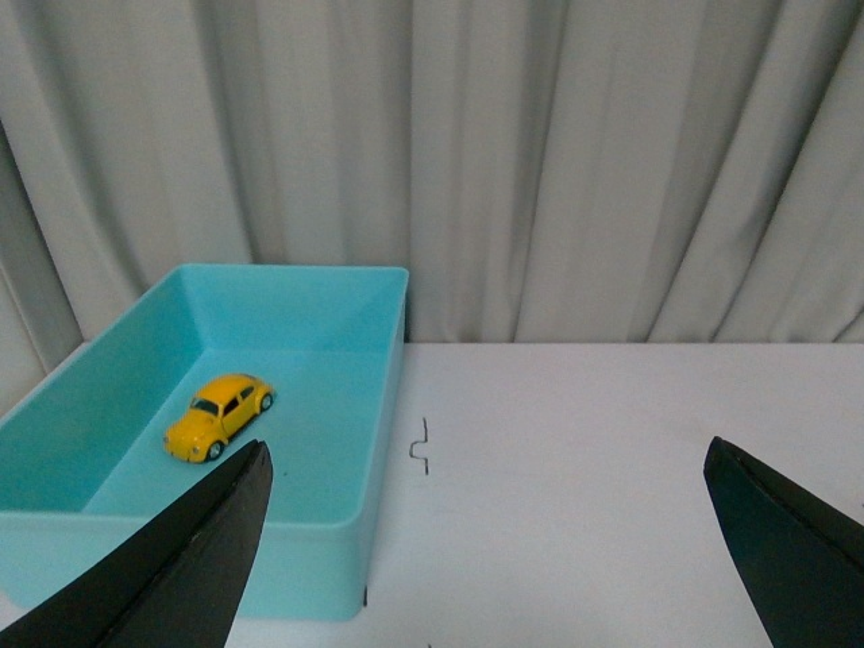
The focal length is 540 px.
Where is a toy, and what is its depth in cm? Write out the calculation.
Location: (232, 398)
Endpoints: (175, 455), (255, 378)
Apparent span = sqrt((255 - 175)^2 + (455 - 378)^2) = 111 px
Real span ≈ 8.9 cm
Distance = focal length * real span / apparent span = 540 * 8.9 / 111 = 43.3 cm
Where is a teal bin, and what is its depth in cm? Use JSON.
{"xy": [88, 473], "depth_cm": 40.8}
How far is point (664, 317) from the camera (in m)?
0.574
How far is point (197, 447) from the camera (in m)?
0.422
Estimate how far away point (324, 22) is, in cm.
41.1
